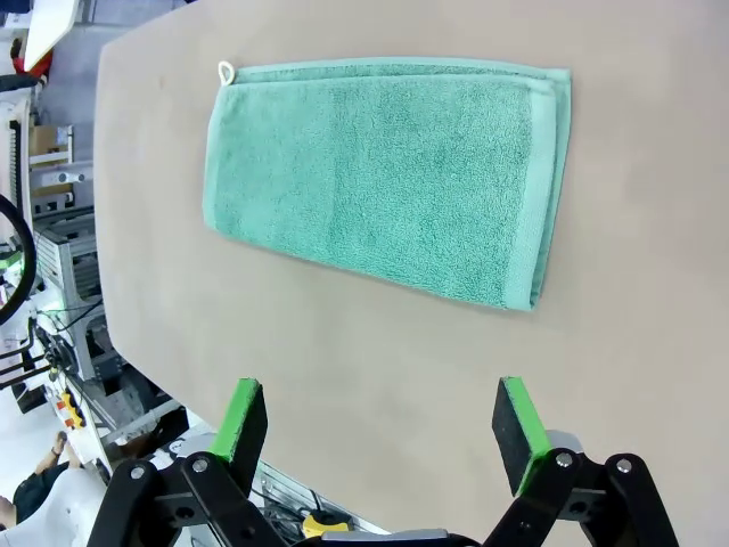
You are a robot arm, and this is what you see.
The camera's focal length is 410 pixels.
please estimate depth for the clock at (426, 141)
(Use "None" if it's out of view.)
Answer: None
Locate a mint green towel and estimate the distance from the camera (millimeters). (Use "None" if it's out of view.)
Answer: (382, 171), 328 millimetres
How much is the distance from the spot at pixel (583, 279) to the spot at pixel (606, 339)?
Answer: 48 millimetres
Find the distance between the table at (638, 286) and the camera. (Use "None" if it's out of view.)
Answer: 243 millimetres
